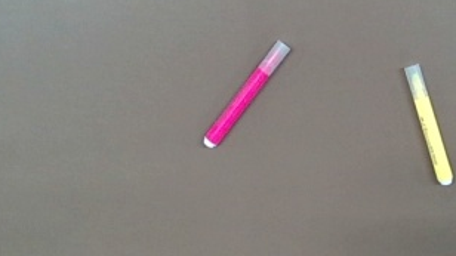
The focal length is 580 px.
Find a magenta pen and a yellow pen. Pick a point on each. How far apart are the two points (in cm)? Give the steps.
Magenta pen: pixel (279, 51), depth ~ 58.4 cm
Yellow pen: pixel (413, 73), depth ~ 59.1 cm
Gap in the image plane ~ 14.1 cm
Depth gap = 59.1 - 58.4 = 0.7 cm
Total distance = sqrt(gap in the image plane**2 + depth gap**2) = sqrt(14.1**2 + 0.7**2) = 14.1 cm
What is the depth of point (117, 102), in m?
0.60
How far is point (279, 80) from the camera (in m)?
0.60
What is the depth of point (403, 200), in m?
0.62
